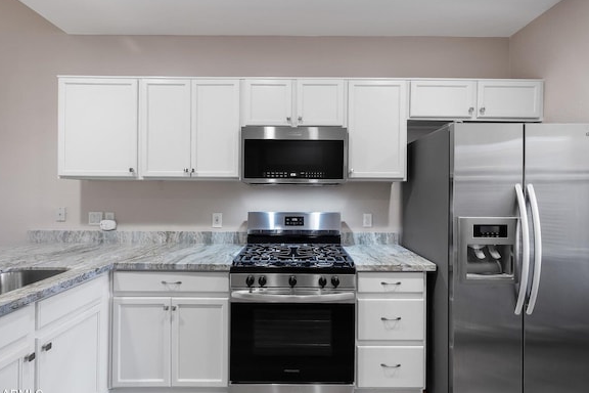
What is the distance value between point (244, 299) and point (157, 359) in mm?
680

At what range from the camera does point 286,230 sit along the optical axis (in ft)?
9.19

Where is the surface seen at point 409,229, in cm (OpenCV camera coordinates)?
(89, 26, 268)

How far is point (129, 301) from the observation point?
2.13m

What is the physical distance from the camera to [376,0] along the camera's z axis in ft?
7.69

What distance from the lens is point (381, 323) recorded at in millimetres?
2144

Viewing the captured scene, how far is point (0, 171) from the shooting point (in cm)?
287

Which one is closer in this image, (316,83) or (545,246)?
(545,246)

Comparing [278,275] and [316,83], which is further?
[316,83]

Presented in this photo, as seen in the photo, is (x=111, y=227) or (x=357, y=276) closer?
(x=357, y=276)

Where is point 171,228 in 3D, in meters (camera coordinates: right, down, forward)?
(-1.04, 0.27, 2.93)

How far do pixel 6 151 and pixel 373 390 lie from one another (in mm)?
3359

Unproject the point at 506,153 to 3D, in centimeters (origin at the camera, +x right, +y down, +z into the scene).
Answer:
(117, -24, 191)

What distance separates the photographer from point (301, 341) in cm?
206

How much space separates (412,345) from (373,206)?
1.14 m

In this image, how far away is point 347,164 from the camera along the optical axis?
2.49 m

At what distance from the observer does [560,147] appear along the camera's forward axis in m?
1.91

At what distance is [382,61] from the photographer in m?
2.89

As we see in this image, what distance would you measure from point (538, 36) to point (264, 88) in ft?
6.80

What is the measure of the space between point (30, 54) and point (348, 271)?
10.1 feet

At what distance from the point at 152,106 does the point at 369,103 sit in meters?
1.59
